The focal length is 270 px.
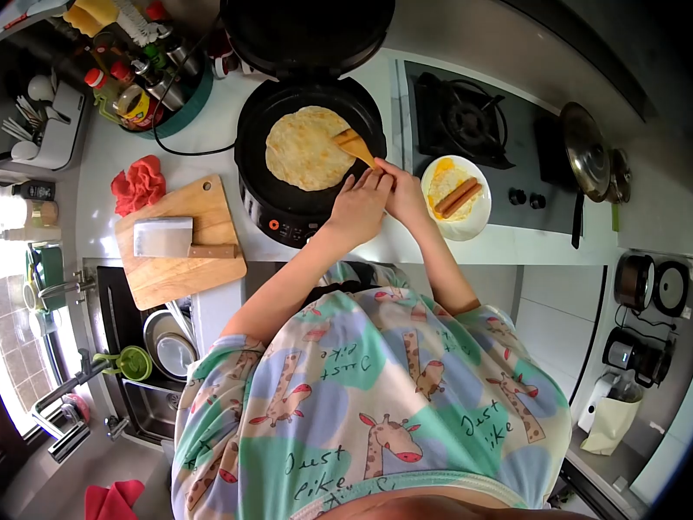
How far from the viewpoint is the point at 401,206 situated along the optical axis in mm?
423

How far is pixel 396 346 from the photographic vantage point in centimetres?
26.3

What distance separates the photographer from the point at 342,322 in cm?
31.8

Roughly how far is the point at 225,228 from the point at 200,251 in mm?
77

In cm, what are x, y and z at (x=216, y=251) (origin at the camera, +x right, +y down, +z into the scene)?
(-28.3, -2.0, 53.7)

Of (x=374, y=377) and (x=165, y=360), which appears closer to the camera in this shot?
(x=374, y=377)

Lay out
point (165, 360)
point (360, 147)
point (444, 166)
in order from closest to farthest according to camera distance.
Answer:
point (360, 147) < point (444, 166) < point (165, 360)

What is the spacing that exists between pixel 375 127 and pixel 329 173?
145mm

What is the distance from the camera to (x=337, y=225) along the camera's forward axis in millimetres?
380

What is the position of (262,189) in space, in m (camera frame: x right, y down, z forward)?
(-0.172, -0.145, 0.517)

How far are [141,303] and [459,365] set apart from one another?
28.38 inches

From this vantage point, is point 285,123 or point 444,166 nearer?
point 285,123

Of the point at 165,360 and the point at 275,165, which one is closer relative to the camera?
the point at 275,165

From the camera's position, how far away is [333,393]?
0.221m

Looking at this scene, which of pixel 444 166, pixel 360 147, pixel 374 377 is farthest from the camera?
pixel 444 166

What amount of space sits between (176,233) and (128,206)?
0.184m

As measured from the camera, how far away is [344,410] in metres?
0.203

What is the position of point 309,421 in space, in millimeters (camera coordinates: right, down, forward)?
(-29, 136, 193)

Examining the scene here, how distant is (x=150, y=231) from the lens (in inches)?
20.40

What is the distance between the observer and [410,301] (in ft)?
1.138

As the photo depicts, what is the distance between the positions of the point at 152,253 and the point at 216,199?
0.222 metres

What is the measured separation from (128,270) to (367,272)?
1.993 ft

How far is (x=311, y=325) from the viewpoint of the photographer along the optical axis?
0.312m
